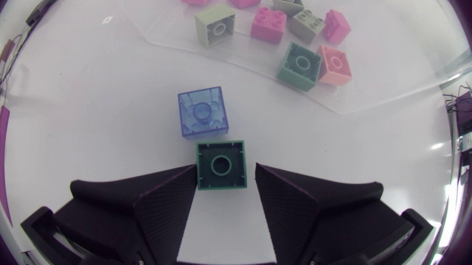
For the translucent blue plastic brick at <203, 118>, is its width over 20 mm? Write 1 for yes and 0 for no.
1
